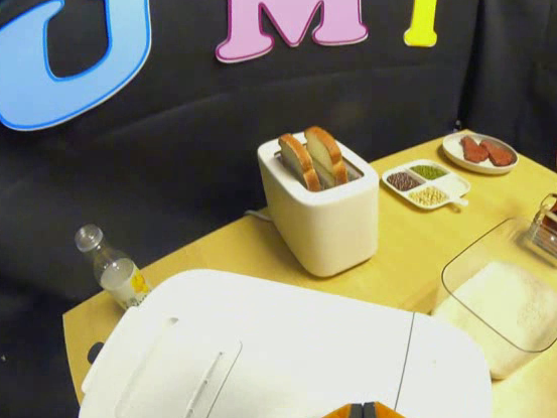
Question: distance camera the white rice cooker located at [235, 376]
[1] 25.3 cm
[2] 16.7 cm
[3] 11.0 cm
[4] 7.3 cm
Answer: 2

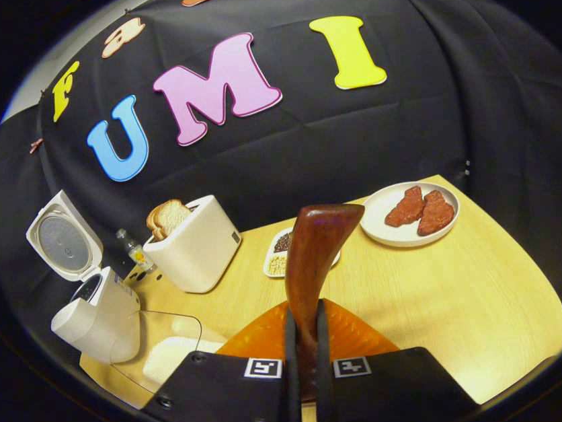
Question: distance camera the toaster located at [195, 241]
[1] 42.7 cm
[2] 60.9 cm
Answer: 1

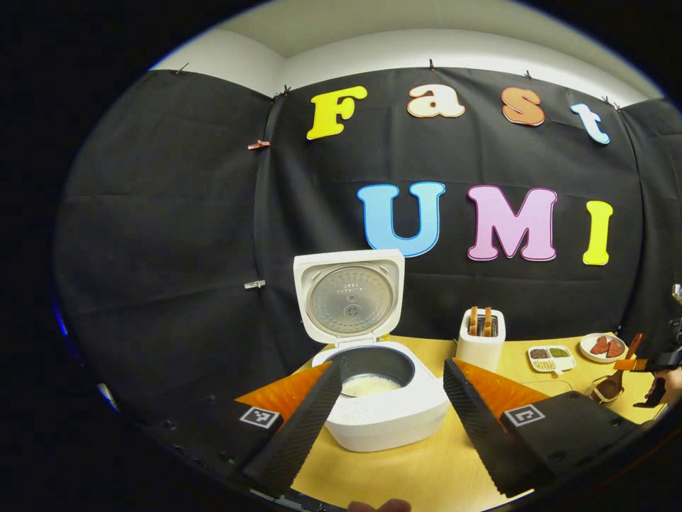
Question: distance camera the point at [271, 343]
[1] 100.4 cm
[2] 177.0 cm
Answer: 1

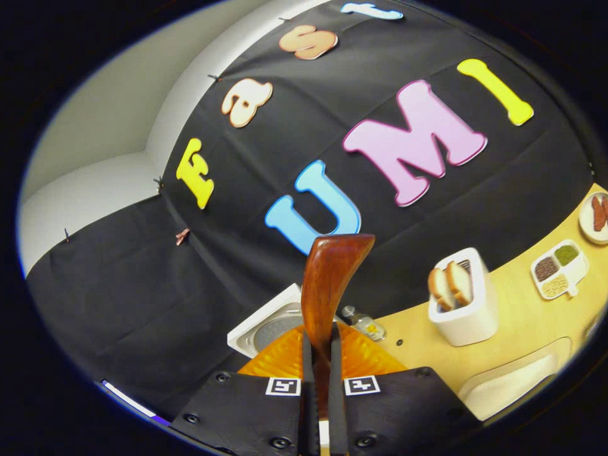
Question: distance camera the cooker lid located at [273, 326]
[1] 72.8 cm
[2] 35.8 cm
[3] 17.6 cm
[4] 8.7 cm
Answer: 2

